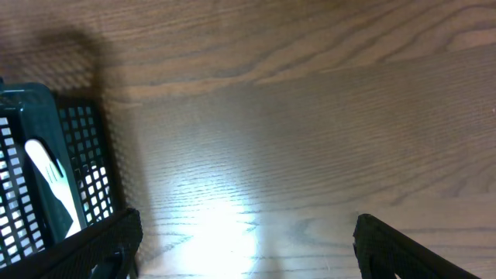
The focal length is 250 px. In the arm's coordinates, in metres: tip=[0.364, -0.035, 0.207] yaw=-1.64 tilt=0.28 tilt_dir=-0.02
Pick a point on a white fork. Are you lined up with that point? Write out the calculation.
White fork: pixel (48, 178)
Spot straight below the gripper: (249, 140)
Offset right in the image ≈ -0.252 m
Offset up in the image ≈ -0.050 m
Image right, in the arm's axes = (cos(yaw), sin(yaw)) = (cos(-1.64), sin(-1.64)) = (-0.069, -0.998)
Image up, in the arm's axes = (-sin(yaw), cos(yaw)) = (0.998, -0.069)
Move = offset right · image right + offset up · image up = -0.252 · (-0.069, -0.998) + (-0.050) · (0.998, -0.069) = (-0.033, 0.255) m
New position = tip + move = (0.364, -0.035) + (-0.033, 0.255) = (0.331, 0.220) m
Length of the move = √((-0.033)² + 0.255²) = 0.257 m
Lined up (within 0.02 m)? 0.257 ≥ 0.02, so no
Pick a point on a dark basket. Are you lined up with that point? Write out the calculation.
Dark basket: pixel (89, 155)
Spot straight below the gripper: (249, 140)
Offset right in the image ≈ -0.178 m
Offset up in the image ≈ -0.012 m
Image right, in the arm's axes = (cos(yaw), sin(yaw)) = (cos(-1.64), sin(-1.64)) = (-0.069, -0.998)
Image up, in the arm's axes = (-sin(yaw), cos(yaw)) = (0.998, -0.069)
Move = offset right · image right + offset up · image up = -0.178 · (-0.069, -0.998) + (-0.012) · (0.998, -0.069) = (0.000, 0.178) m
New position = tip + move = (0.364, -0.035) + (0.000, 0.178) = (0.364, 0.143) m
Length of the move = √(0.000² + 0.178²) = 0.178 m
Lined up (within 0.02 m)? 0.178 ≥ 0.02, so no
